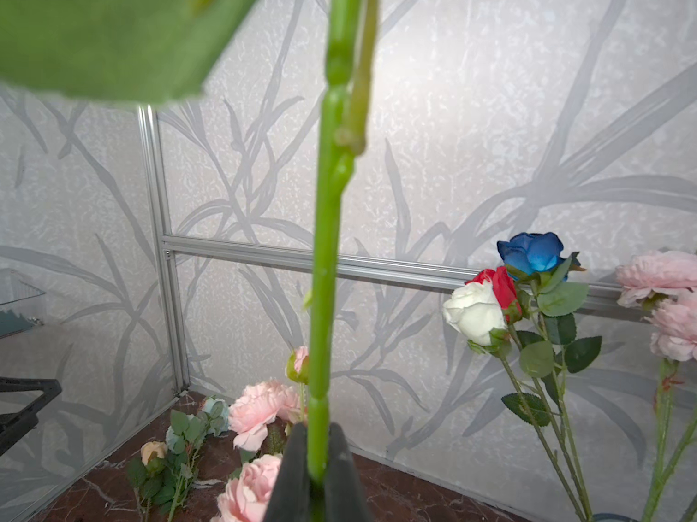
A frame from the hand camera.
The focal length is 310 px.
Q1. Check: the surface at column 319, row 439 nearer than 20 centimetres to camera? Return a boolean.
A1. True

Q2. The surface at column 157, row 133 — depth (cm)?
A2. 70.1 centimetres from the camera.

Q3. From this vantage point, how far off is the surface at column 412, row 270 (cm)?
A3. 53.8 centimetres or so.

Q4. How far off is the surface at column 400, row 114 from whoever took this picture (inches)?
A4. The depth is 20.8 inches.

